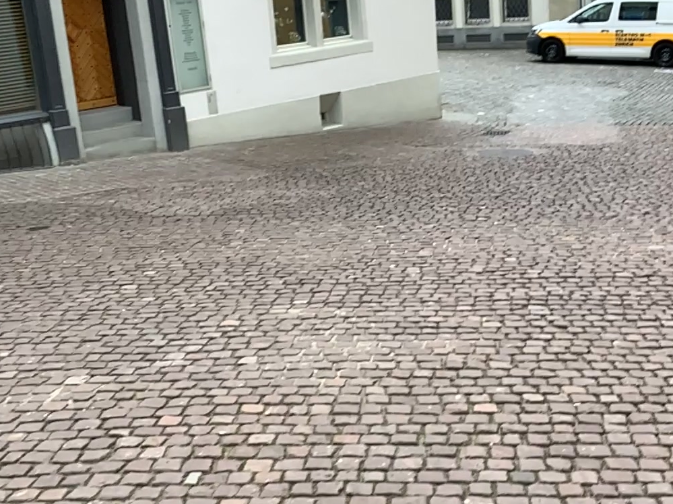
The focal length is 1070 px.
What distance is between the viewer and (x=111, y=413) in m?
4.38

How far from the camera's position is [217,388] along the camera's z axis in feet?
15.3

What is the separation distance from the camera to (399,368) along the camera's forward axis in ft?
15.8

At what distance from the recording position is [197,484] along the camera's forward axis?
3620 mm

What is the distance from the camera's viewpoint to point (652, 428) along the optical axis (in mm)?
3927

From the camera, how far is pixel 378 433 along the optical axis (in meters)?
4.01

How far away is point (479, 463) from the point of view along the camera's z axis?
12.1ft

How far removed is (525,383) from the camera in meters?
4.51

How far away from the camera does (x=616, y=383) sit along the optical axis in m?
4.45
